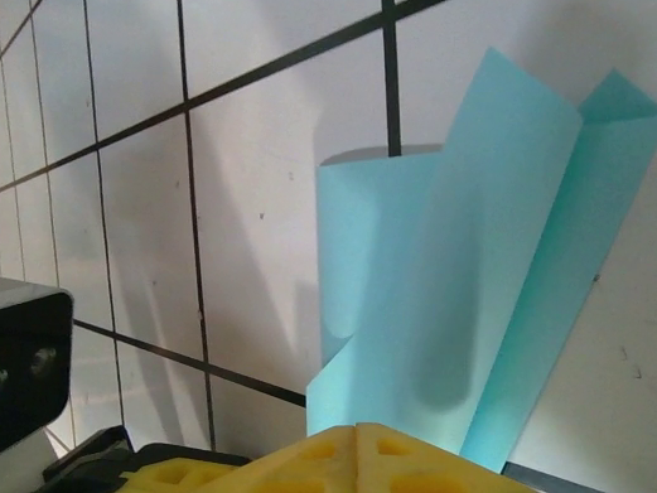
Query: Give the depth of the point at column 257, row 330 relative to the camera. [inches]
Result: Roughly 6.5 inches.
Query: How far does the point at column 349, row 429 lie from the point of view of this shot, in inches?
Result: Estimated at 3.4 inches.
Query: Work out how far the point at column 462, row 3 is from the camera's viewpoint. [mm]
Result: About 102 millimeters.
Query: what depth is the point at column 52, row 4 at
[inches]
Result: The point at column 52, row 4 sits about 11.8 inches away.
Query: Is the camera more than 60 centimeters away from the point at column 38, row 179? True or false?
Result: False.
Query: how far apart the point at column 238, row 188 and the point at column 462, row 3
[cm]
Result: Roughly 9.2 centimeters.
